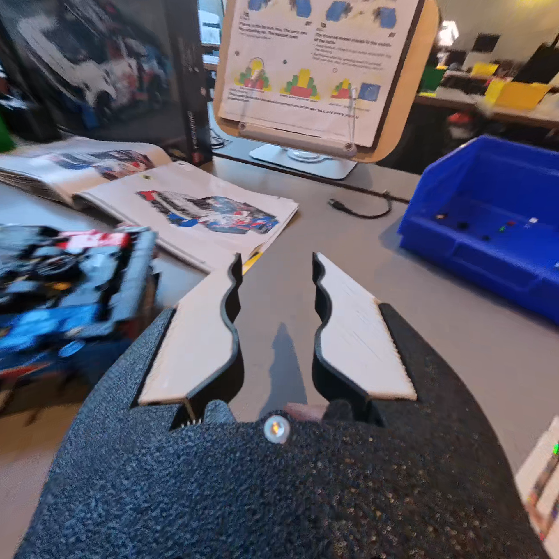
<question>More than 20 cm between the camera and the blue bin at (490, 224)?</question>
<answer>yes</answer>
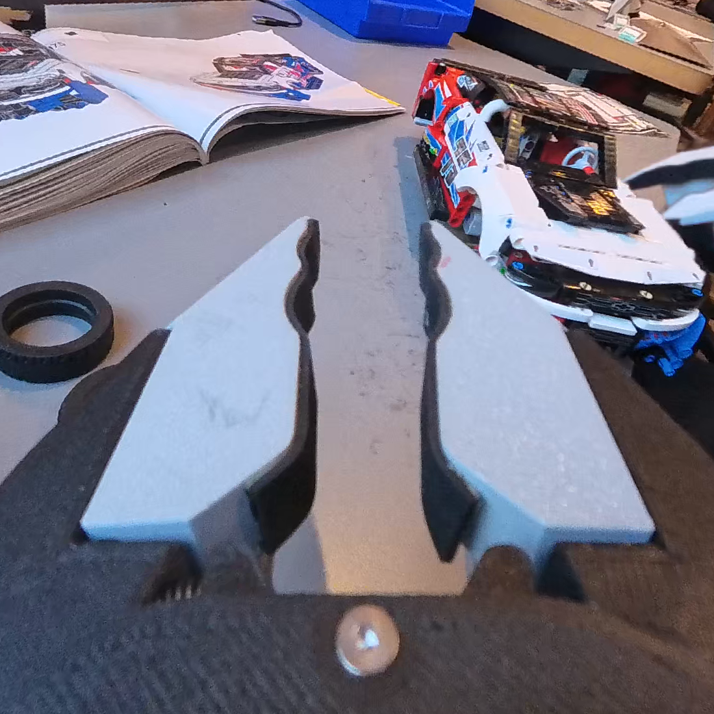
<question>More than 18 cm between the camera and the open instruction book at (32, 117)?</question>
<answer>yes</answer>
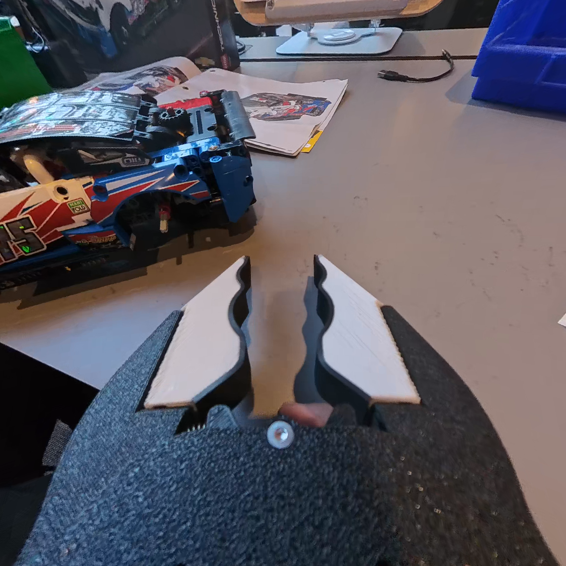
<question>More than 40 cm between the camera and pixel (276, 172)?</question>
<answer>no</answer>
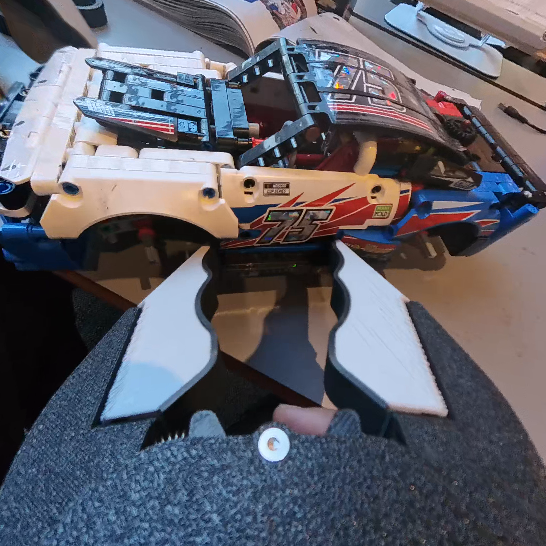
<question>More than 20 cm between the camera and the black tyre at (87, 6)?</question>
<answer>yes</answer>
